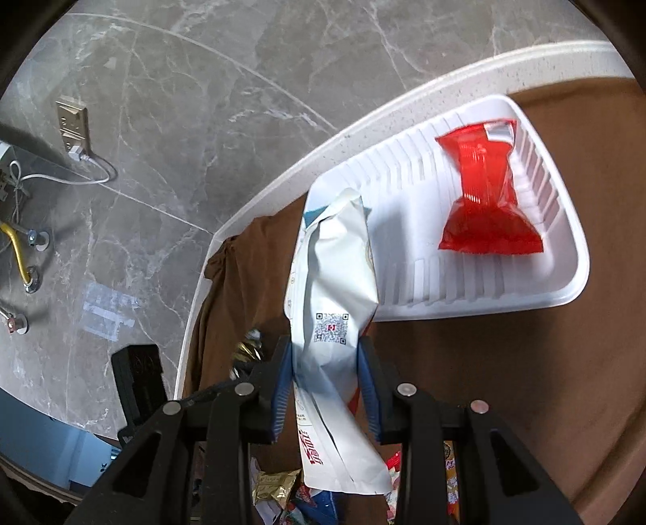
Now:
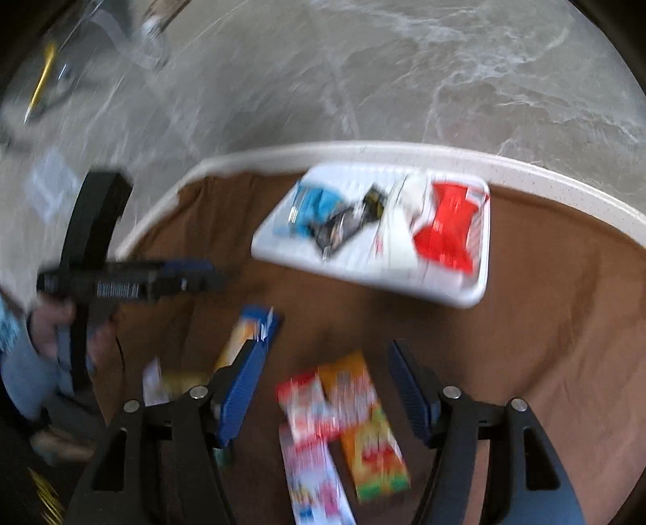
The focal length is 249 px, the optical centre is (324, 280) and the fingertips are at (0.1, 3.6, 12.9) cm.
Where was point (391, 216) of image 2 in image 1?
[422, 207]
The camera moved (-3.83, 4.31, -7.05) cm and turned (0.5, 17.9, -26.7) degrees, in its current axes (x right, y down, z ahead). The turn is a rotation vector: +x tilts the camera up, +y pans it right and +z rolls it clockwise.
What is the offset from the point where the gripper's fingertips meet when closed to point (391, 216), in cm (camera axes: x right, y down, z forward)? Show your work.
In image 1: (422, 207)
Lens distortion: too large to triangulate
Estimated depth ≈ 25.7 cm
Right of the camera ≈ 7.4 cm
Down from the camera ≈ -6.9 cm
Offset = (right, down, depth) − fingertips = (7.4, -6.9, 25.7) − (0.1, 3.6, 12.9) = (7.3, -10.5, 12.8) cm
Would closing now pinch that exact spot? no
